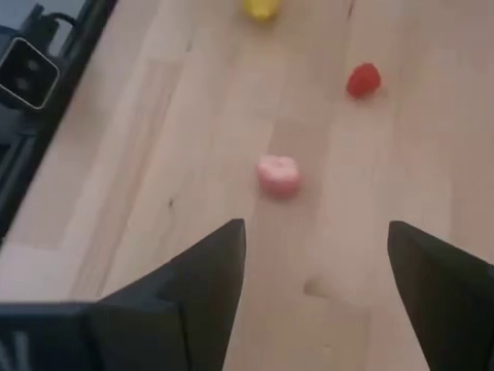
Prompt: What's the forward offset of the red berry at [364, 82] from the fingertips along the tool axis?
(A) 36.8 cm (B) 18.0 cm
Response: B

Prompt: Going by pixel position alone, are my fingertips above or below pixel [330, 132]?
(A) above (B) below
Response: B

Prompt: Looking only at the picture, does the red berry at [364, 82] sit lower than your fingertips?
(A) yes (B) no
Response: B

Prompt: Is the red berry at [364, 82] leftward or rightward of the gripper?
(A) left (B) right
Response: B

